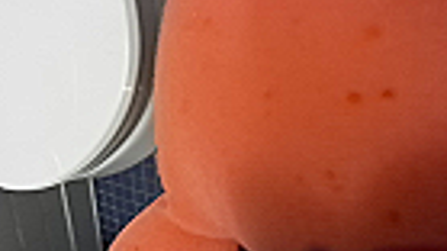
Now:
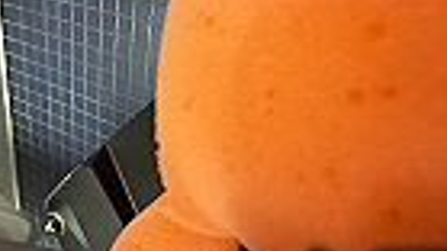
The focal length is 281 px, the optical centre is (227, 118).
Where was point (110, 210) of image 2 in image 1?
out of view
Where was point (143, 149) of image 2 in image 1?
out of view
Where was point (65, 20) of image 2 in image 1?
hidden
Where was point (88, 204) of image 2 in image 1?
out of view
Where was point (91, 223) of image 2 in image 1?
out of view
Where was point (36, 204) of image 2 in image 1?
out of view
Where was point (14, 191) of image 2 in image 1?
out of view
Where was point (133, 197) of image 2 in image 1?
out of view
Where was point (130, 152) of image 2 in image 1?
out of view
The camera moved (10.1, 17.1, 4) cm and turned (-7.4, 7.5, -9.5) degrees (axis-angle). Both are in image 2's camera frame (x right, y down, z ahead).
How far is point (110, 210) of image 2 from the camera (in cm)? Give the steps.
In image 1: out of view, so can't triangulate
Depth by eye ≈ 50.6 cm
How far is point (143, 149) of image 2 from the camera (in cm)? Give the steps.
In image 1: out of view, so can't triangulate
Depth by eye ≈ 49.4 cm
